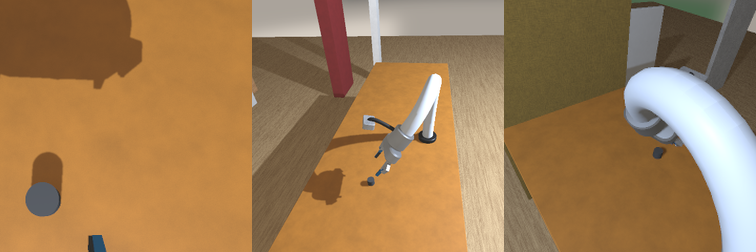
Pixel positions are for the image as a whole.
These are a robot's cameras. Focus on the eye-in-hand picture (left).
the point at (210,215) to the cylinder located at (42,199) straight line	15.0 centimetres
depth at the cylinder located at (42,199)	23.2 centimetres
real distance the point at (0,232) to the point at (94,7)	25.0 centimetres
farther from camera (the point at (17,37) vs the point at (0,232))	the point at (17,37)
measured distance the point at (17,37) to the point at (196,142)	21.2 centimetres
